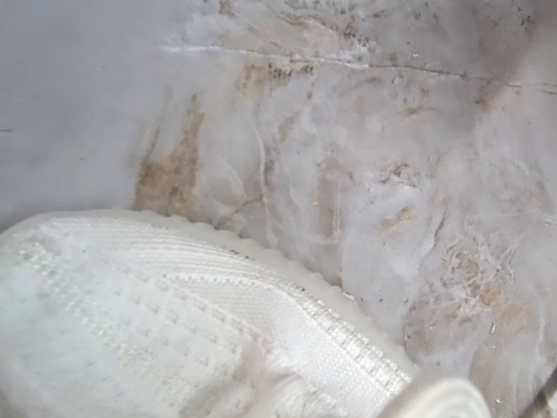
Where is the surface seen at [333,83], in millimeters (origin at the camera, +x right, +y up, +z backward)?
(26, 51, -220)

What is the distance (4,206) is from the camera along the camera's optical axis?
7.38 inches

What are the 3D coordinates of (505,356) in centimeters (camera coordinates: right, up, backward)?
(9.2, -5.6, -17.4)

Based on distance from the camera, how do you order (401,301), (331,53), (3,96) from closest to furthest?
(401,301) → (3,96) → (331,53)

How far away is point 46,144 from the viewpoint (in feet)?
0.648

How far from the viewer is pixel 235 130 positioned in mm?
206

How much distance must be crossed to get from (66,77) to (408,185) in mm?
135

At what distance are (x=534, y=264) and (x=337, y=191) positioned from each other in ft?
0.306

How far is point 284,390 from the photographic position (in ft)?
0.414

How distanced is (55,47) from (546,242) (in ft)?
0.698

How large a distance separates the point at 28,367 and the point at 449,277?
0.467 ft

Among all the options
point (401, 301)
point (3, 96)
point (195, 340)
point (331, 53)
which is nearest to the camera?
point (195, 340)

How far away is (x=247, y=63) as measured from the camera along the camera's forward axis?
220 mm

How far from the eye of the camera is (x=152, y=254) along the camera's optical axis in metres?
0.149

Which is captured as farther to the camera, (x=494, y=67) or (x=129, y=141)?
(x=494, y=67)

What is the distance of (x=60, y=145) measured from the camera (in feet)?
0.649

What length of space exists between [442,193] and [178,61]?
0.391 ft

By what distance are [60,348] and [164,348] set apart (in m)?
0.025

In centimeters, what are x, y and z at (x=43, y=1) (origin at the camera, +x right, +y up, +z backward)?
(-8.4, 7.1, -22.2)

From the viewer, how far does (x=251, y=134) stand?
20.6cm

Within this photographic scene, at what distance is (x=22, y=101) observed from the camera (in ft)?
0.667

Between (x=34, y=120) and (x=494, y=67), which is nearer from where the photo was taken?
(x=34, y=120)

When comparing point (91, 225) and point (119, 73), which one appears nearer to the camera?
point (91, 225)
